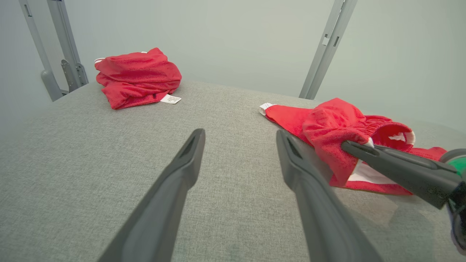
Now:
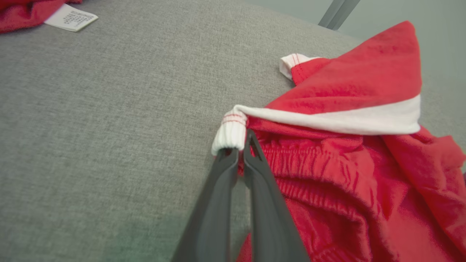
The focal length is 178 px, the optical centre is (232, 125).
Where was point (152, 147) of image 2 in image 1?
[212, 139]
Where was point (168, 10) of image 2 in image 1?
[209, 94]
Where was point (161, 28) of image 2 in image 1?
[208, 101]
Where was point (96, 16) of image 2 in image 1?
[180, 98]
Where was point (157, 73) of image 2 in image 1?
[210, 117]
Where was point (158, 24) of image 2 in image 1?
[206, 100]
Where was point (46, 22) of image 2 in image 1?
[161, 100]
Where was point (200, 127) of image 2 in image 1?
[230, 133]
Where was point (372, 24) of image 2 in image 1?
[337, 92]
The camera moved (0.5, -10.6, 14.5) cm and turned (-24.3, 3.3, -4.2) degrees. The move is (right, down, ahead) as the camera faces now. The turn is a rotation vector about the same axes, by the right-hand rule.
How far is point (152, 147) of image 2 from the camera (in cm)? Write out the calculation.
Same point in image 1: (212, 139)
Lens distortion: small
Without the rotation = (212, 139) rotated by (24.3, -3.3, 4.2) degrees = (202, 59)
Disparity in y = 59 - 147 = -88 px
Pixels from centre = 59 - 125 = -66 px
Depth = (focal length * move down - pixels from centre * move ahead) / disparity = (178 * (-10.6) - (-66) * 14.5) / (-88) = (-1886.8 - (-957)) / (-88) = -929.8 / (-88) = 10.6 cm
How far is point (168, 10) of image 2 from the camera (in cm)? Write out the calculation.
Same point in image 1: (209, 94)
Lens distortion: small
Without the rotation = (209, 94) rotated by (24.3, -3.3, 4.2) degrees = (199, 1)
Disparity in x = 199 - 168 = 31 px
Pixels from centre = 199 - 232 = -33 px
Depth = (focal length * move right - pixels from centre * move ahead) / disparity = (178 * 0.5 - (-33) * 14.5) / 31 = (89 - (-478.5)) / 31 = 567.5 / 31 = 18.3 cm
